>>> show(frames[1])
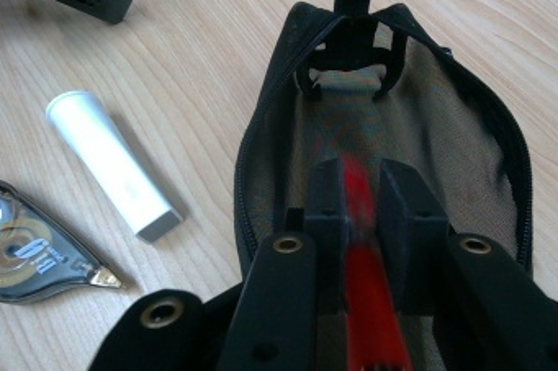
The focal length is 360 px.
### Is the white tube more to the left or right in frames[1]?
left

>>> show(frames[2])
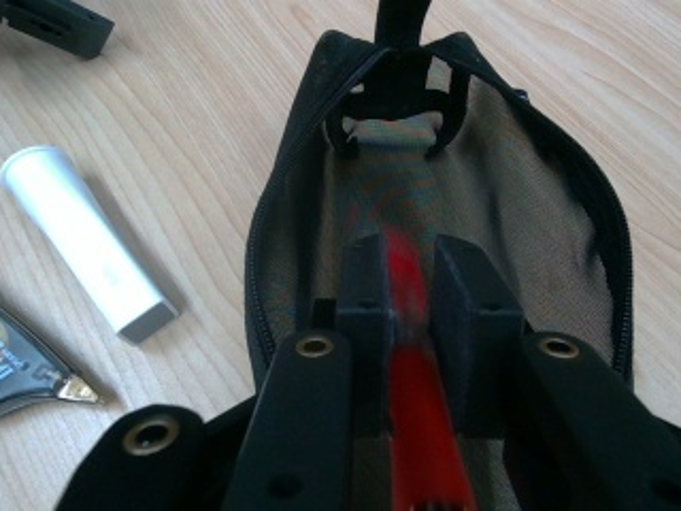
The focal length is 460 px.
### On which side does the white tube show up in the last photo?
left

